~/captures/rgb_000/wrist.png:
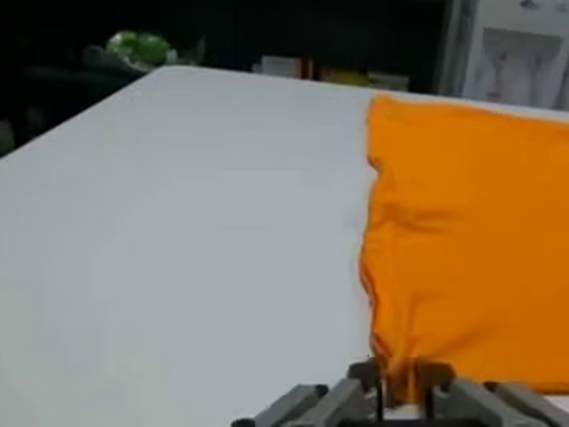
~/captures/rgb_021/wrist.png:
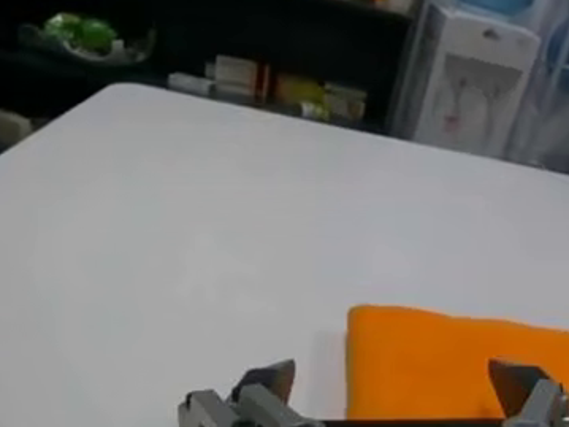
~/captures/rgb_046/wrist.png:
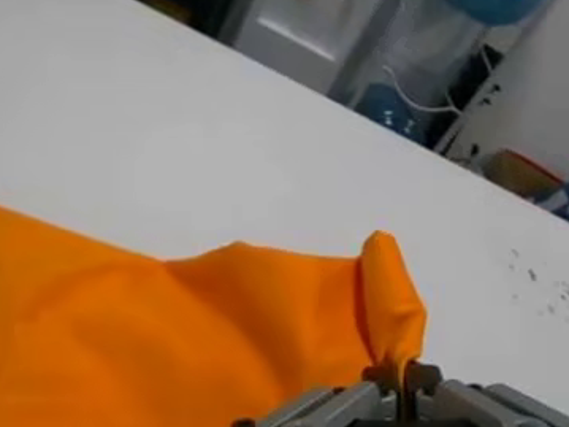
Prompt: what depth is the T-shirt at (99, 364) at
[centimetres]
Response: Depth: 27.5cm.

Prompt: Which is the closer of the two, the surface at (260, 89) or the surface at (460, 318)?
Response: Going with the surface at (460, 318).

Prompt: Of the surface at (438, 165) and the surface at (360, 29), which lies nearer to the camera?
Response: The surface at (438, 165).

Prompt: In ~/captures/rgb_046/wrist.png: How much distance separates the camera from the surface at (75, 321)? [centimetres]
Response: Estimated at 28.4cm.

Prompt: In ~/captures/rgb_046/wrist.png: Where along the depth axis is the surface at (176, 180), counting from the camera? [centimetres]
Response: 37.5cm, roughly.

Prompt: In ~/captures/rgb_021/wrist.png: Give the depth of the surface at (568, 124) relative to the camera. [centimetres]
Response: The camera is 187.1cm from the surface at (568, 124).

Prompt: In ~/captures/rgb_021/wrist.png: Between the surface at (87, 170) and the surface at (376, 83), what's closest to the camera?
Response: The surface at (87, 170) is in front.

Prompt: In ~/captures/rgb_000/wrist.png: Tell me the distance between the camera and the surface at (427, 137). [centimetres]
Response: Close to 48.1cm.

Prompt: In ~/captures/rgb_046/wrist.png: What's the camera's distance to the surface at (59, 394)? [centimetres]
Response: It's 24.0cm away.

